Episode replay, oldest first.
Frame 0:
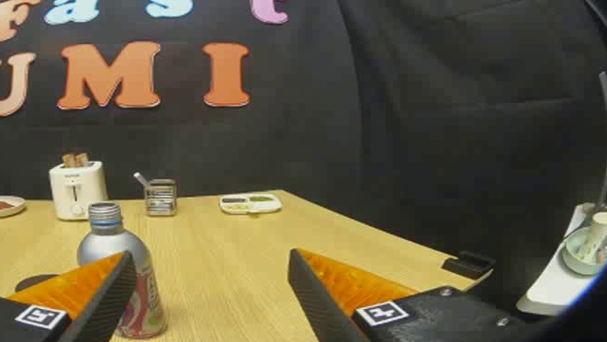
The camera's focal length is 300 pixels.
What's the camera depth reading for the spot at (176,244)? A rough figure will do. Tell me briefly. About 54 centimetres.
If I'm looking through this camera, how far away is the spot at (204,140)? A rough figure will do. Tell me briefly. 93 centimetres, roughly.
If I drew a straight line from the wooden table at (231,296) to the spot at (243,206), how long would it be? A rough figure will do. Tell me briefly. Best guess: 44 centimetres.
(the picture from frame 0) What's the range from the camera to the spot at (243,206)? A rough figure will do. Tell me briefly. Estimated at 79 centimetres.
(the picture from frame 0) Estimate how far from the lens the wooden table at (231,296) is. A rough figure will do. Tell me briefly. 37 centimetres from the camera.
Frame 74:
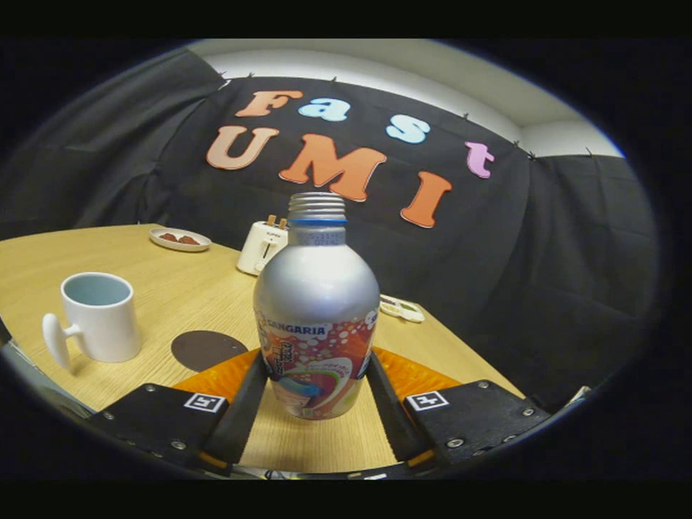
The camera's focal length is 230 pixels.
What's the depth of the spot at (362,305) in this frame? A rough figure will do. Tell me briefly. 11 centimetres, roughly.
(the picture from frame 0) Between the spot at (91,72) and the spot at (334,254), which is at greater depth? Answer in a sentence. The spot at (91,72) is deeper.
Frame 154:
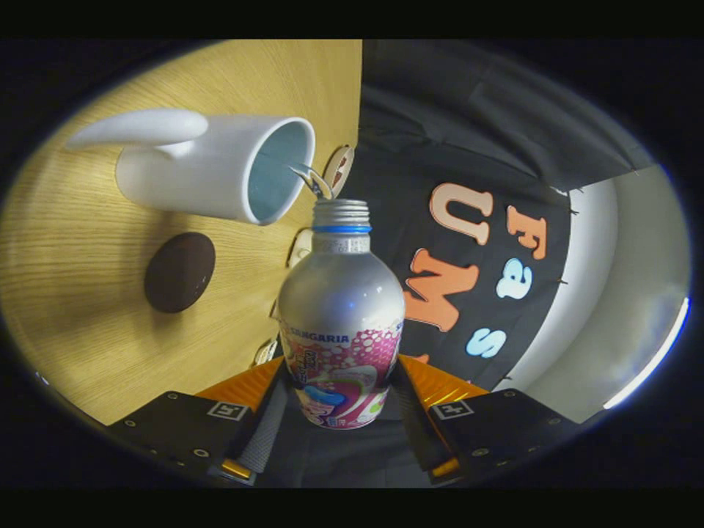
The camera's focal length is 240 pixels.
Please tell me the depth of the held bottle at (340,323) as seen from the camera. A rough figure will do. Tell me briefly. 9 centimetres or so.
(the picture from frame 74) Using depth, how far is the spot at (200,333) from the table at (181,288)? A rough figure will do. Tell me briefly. ~16 centimetres
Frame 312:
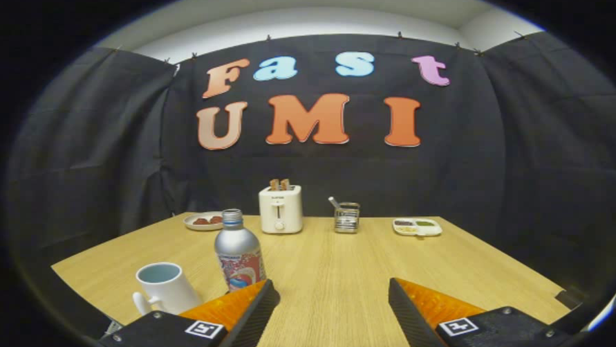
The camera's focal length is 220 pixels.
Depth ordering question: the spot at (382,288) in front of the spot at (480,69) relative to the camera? Yes
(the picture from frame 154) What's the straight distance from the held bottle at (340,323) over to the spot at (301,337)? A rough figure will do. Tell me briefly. Straight line: 2 centimetres.
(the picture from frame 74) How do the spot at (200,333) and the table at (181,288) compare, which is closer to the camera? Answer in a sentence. The spot at (200,333) is closer to the camera.
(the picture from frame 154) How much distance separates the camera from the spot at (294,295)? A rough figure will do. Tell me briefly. 10 centimetres.
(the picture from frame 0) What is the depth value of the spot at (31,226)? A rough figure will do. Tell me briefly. Maybe 49 centimetres.
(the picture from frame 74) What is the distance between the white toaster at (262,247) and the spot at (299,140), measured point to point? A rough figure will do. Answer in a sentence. That's roughly 56 centimetres.
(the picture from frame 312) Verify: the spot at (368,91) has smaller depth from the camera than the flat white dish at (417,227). No
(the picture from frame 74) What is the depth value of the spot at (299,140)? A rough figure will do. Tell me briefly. Approximately 83 centimetres.
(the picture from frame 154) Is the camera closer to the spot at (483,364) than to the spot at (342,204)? No
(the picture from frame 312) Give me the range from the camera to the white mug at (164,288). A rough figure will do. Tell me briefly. 21 centimetres or so.
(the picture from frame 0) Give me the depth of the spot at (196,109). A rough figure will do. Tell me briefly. Somewhere near 90 centimetres.
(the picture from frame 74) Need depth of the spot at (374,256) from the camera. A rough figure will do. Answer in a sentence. That's 91 centimetres.
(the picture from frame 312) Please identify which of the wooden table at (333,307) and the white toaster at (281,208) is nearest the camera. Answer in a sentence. The wooden table is the nearer one.
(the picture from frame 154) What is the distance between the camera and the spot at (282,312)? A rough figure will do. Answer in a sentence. That's 10 centimetres.
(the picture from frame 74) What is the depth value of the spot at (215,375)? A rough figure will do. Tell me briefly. Looks like 9 centimetres.
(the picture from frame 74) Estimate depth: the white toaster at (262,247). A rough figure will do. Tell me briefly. Maybe 64 centimetres.
